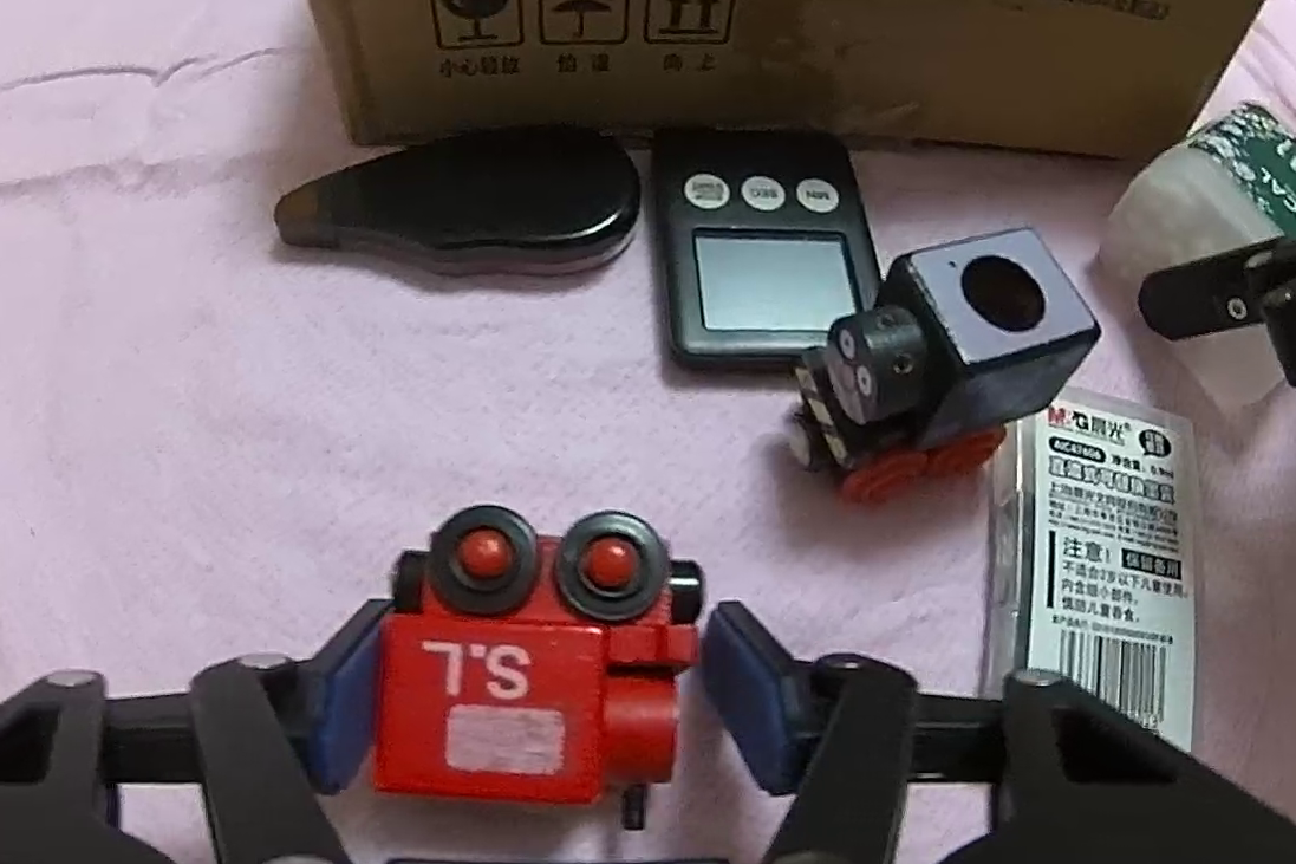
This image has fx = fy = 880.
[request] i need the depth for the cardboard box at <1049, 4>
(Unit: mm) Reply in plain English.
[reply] About 172 millimetres from the camera.
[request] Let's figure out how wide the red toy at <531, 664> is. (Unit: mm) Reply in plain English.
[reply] Probably around 46 millimetres.
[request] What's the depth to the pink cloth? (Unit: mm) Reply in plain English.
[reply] Its depth is about 184 millimetres.
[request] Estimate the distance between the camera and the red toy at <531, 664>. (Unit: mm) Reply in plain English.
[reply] Somewhere near 127 millimetres.
